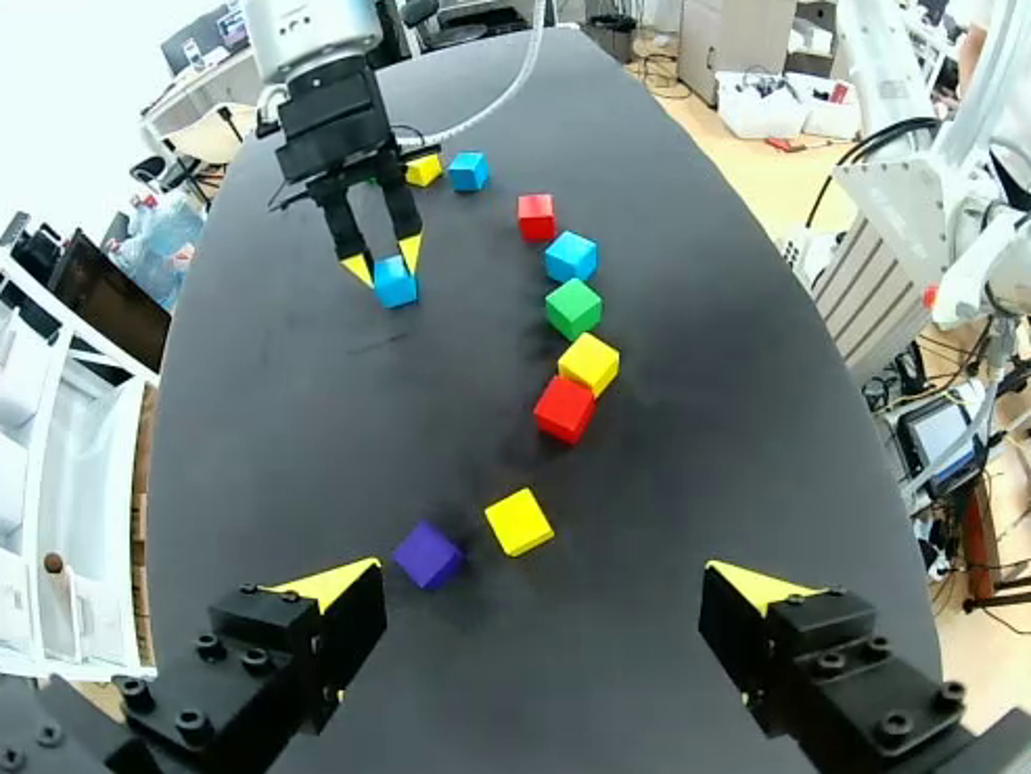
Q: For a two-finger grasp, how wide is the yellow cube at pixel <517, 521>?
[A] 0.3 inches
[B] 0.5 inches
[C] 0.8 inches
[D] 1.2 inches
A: D
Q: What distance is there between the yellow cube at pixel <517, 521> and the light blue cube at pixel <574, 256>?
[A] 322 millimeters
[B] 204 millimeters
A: B
